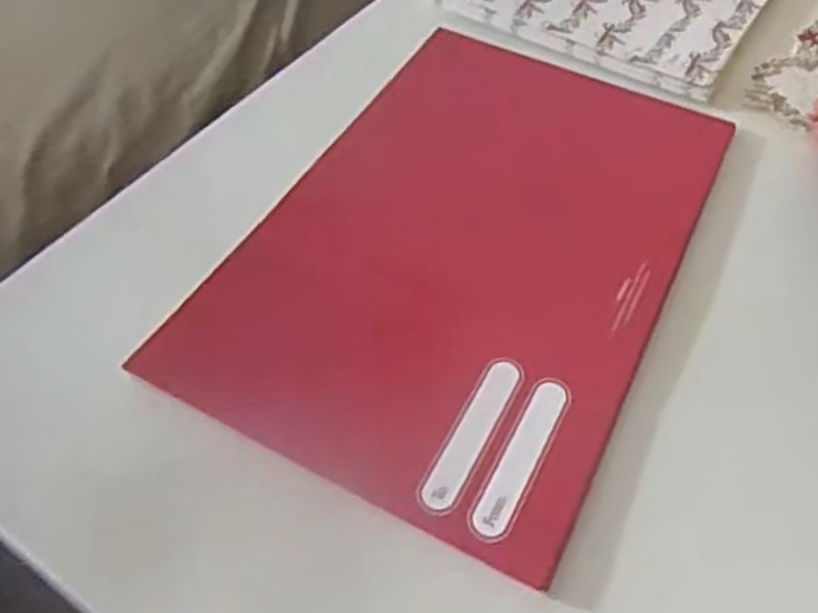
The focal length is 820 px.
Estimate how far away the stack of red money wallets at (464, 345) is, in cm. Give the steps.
Edge pixels: (569, 69), (344, 490)
Real size ≈ 21.7 cm
Apparent size = √((569 - 344)² + (490 - 69)²) = 477 px
Distance = focal length × real size / apparent size = 820 × 21.7 / 477 = 37.3 cm
